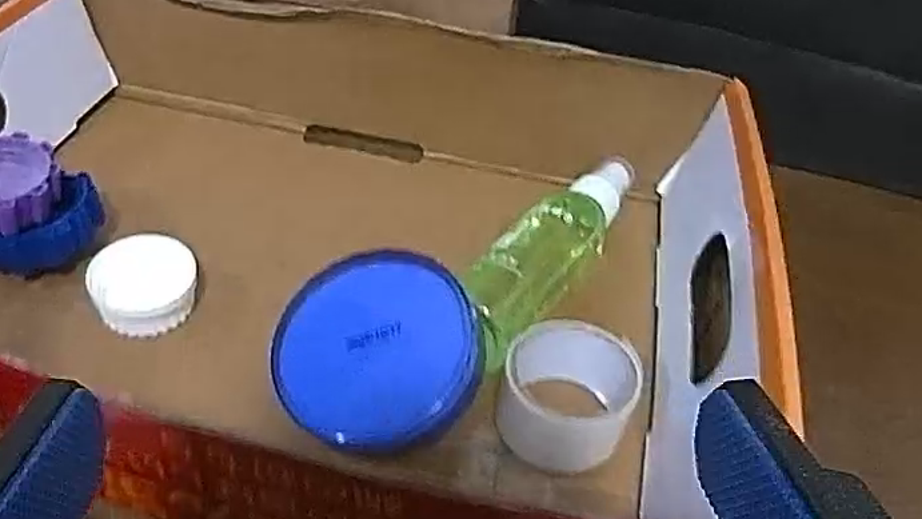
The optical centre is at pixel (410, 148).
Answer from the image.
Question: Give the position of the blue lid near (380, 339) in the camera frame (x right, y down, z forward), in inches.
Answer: (-0.3, 2.2, 9.7)

